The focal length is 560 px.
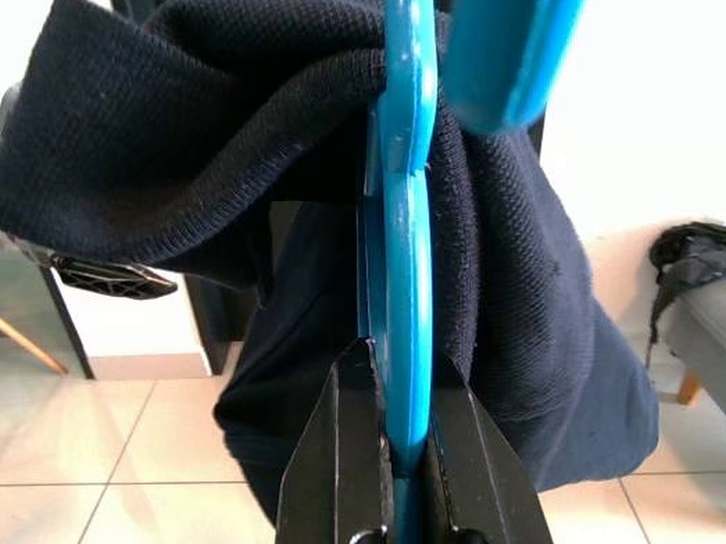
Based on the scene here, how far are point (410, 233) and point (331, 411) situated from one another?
27 mm

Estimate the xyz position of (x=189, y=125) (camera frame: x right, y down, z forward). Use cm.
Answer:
(-3.1, -2.6, 10.1)

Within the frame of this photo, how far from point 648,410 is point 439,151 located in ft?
0.561

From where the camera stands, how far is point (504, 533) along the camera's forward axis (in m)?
0.064

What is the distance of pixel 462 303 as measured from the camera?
0.100 m

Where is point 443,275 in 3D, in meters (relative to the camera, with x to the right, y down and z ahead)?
(0.014, 0.001, 0.100)

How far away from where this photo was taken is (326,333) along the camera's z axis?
0.160 metres

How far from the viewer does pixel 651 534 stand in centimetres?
100.9

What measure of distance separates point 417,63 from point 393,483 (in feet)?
0.178

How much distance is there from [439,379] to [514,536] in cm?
2.5

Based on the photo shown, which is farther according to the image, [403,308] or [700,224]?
[700,224]

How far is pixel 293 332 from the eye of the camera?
0.541 ft

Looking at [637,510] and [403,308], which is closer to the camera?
[403,308]

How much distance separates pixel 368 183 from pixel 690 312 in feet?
3.865

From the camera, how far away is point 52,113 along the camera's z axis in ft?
0.315

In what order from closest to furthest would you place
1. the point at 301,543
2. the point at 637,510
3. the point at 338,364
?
the point at 301,543 → the point at 338,364 → the point at 637,510

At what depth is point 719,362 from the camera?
40.75 inches

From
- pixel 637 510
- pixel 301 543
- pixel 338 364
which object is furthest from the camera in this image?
pixel 637 510

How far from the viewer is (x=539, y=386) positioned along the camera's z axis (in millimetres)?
114

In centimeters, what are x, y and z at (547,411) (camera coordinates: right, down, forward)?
(3.9, 2.9, 11.9)

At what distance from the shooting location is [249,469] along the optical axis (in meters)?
0.180

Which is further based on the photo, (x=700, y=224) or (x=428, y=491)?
(x=700, y=224)
